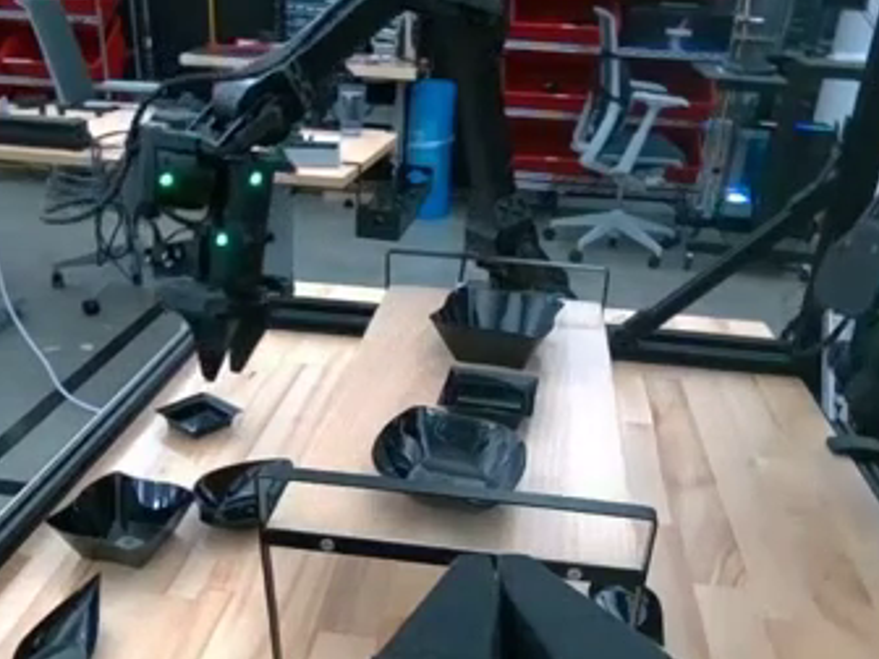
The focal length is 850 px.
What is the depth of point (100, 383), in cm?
275.1
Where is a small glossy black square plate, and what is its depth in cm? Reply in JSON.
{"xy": [197, 414], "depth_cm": 85.0}
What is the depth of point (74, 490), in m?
0.72
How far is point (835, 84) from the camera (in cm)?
353.5
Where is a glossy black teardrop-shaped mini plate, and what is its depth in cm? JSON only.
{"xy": [58, 644], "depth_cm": 54.8}
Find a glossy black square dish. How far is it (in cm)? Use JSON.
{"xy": [121, 513], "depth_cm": 66.1}
